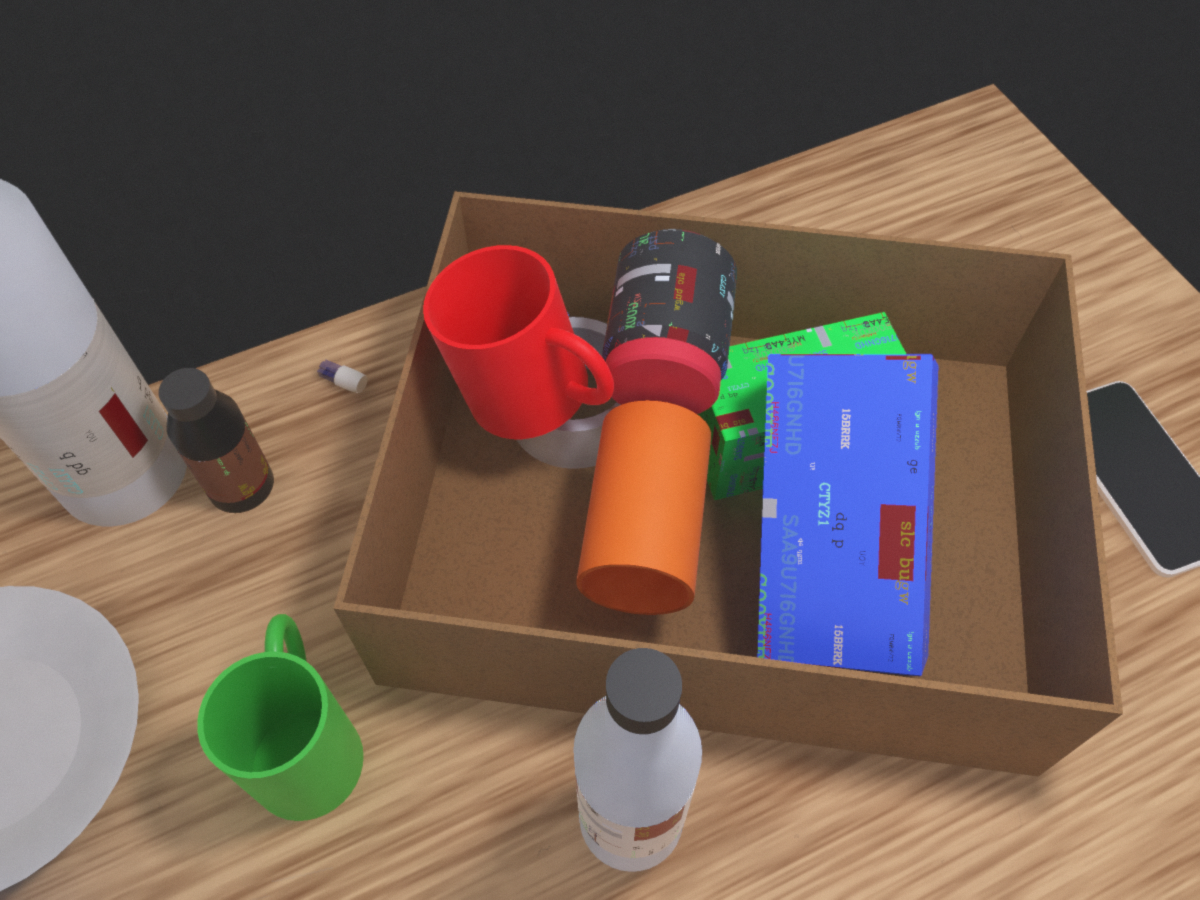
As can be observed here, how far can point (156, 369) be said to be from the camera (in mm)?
1809

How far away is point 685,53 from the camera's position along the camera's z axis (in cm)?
222.2

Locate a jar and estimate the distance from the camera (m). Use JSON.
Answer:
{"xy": [671, 319], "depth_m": 0.615}

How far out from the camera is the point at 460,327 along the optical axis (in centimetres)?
66.8

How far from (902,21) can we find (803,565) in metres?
2.006

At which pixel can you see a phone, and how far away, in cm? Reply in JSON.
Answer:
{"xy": [1145, 479], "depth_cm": 72.3}

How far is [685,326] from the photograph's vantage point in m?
0.614

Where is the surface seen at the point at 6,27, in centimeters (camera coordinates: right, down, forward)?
(-126.1, -89.8, 227.3)

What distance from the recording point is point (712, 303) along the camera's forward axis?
2.068 feet

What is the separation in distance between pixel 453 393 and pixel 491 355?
0.547ft

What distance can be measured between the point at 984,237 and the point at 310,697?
60.9 centimetres

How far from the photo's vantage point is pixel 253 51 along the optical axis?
87.82 inches

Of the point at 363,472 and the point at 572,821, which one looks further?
the point at 363,472

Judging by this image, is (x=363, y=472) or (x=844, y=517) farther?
(x=363, y=472)

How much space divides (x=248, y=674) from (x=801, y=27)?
6.768 ft

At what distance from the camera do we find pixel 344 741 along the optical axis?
23.18 inches

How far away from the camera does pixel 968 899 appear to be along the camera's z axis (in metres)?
0.594

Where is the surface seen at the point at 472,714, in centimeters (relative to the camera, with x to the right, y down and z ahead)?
(-7.7, 16.1, 64.9)
